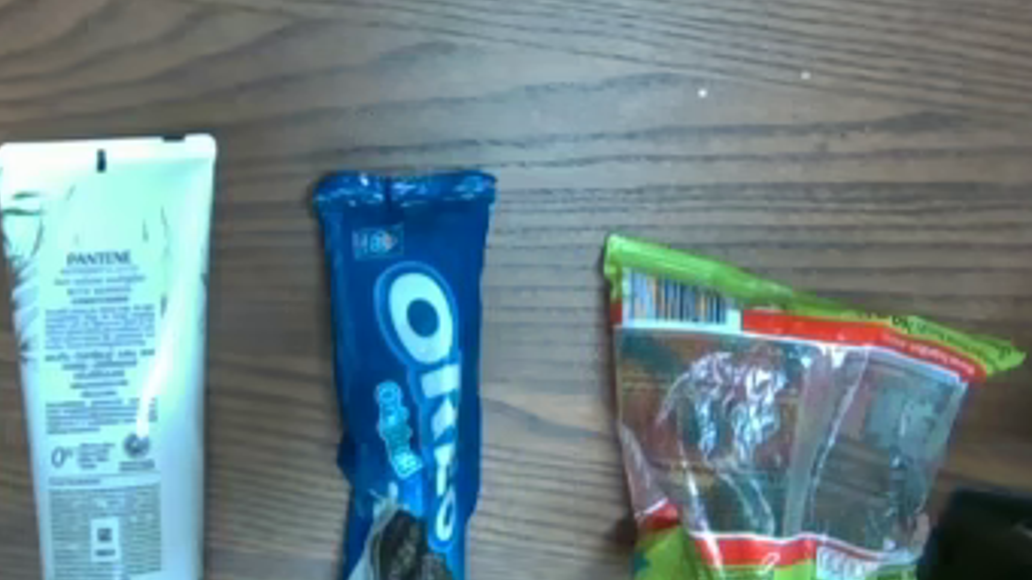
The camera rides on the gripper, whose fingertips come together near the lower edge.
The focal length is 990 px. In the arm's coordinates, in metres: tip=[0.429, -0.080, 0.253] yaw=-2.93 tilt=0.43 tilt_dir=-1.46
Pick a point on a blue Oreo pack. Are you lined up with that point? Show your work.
Blue Oreo pack: at (402, 226)
Spot straight below the gripper: (349, 295)
Offset right in the image ≈ 0.017 m
Offset up in the image ≈ 0.023 m
Image right, in the arm's axes = (cos(yaw), sin(yaw)) = (cos(-2.93), sin(-2.93)) = (-0.978, -0.210)
Image up, in the arm's axes = (-sin(yaw), cos(yaw)) = (0.210, -0.978)
Move = offset right * image right + offset up * image up = 0.017 * (-0.978, -0.210) + 0.023 * (0.210, -0.978) = (-0.012, -0.026) m
Target = tip + move = (0.429, -0.080) + (-0.012, -0.026) = (0.417, -0.106) m
Length of the move = sqrt((-0.012)^2 + (-0.026)^2) = 0.029 m
Lined up (within 0.02 m)? 0.029 >= 0.02, so no
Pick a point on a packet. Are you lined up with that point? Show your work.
Packet: at (787, 393)
Spot straight below the gripper: (349, 295)
Offset right in the image ≈ 0.154 m
Offset up in the image ≈ -0.034 m
Image right, in the arm's axes = (cos(yaw), sin(yaw)) = (cos(-2.93), sin(-2.93)) = (-0.978, -0.210)
Image up, in the arm's axes = (-sin(yaw), cos(yaw)) = (0.210, -0.978)
Move = offset right * image right + offset up * image up = 0.154 * (-0.978, -0.210) + (-0.034) * (0.210, -0.978) = (-0.158, 0.001) m
Target = tip + move = (0.429, -0.080) + (-0.158, 0.001) = (0.271, -0.079) m
Length of the move = sqrt((-0.158)^2 + 0.001^2) = 0.158 m
Lined up (within 0.02 m)? 0.158 >= 0.02, so no
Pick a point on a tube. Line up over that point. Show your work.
Tube: at (107, 198)
Spot straight below the gripper: (349, 295)
Offset right in the image ≈ -0.083 m
Offset up in the image ≈ 0.031 m
Image right, in the arm's axes = (cos(yaw), sin(yaw)) = (cos(-2.93), sin(-2.93)) = (-0.978, -0.210)
Image up, in the arm's axes = (-sin(yaw), cos(yaw)) = (0.210, -0.978)
Move = offset right * image right + offset up * image up = -0.083 * (-0.978, -0.210) + 0.031 * (0.210, -0.978) = (0.088, -0.013) m
Target = tip + move = (0.429, -0.080) + (0.088, -0.013) = (0.517, -0.093) m
Length of the move = sqrt(0.088^2 + (-0.013)^2) = 0.089 m
Lined up before moving (within 0.02 m)? 0.089 >= 0.02, so no
